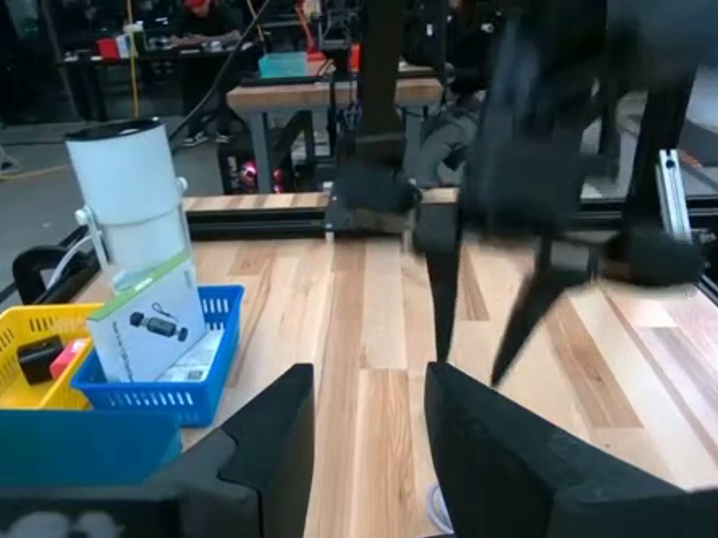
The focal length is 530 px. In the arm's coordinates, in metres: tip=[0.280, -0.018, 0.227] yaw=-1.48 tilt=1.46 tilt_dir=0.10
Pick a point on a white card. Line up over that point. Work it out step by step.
White card: pixel (156, 330)
Where the gripper would land: below the image
Offset right in the image ~ -0.170 m
Offset up in the image ~ 0.309 m
Image right, in the arm's axes = (cos(yaw), sin(yaw)) = (cos(-1.48), sin(-1.48)) = (0.091, -0.996)
Image up, in the arm's axes = (-sin(yaw), cos(yaw)) = (0.996, 0.091)
Move = offset right * image right + offset up * image up = -0.170 * (0.091, -0.996) + 0.309 * (0.996, 0.091) = (0.292, 0.197) m
Goal = tip + move = (0.280, -0.018) + (0.292, 0.197) = (0.572, 0.179) m
Length of the move = sqrt(0.292**2 + 0.197**2) = 0.352 m
Lined up to begin with (within 0.02 m)? 0.352 >= 0.02, so no
